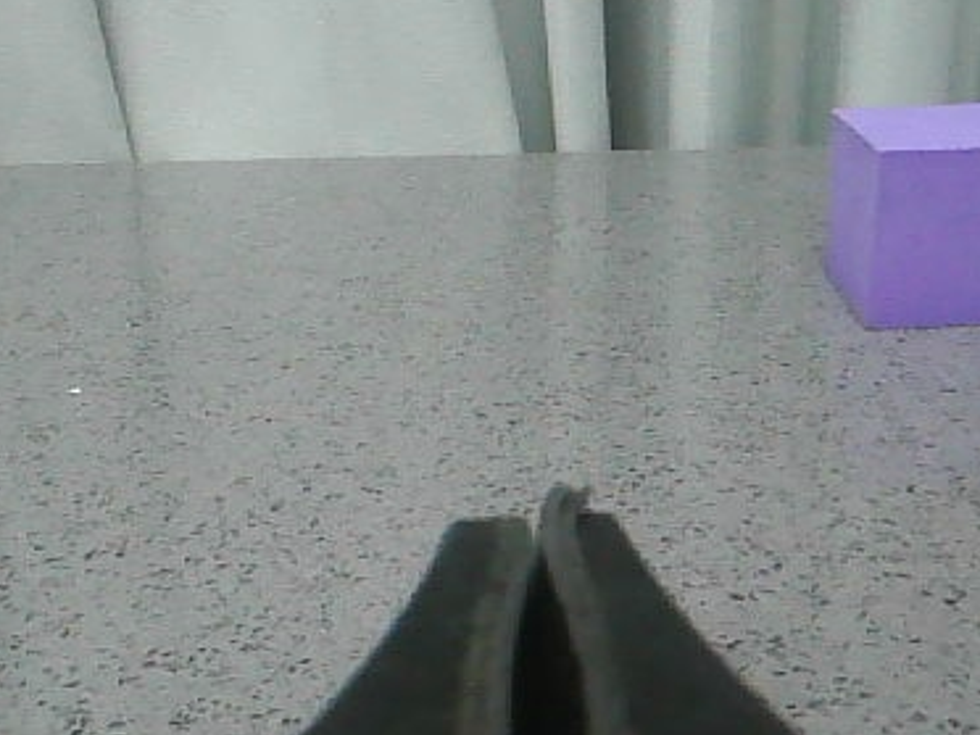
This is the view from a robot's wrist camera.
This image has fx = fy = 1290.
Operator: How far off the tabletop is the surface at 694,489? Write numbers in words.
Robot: Zero millimetres
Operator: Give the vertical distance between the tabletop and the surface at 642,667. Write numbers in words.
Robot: One hundred six millimetres
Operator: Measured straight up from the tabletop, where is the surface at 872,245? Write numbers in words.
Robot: Twenty-eight millimetres
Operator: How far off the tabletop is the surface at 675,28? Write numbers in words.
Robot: Fifty-five millimetres
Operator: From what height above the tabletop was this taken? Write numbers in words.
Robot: One hundred sixty-one millimetres
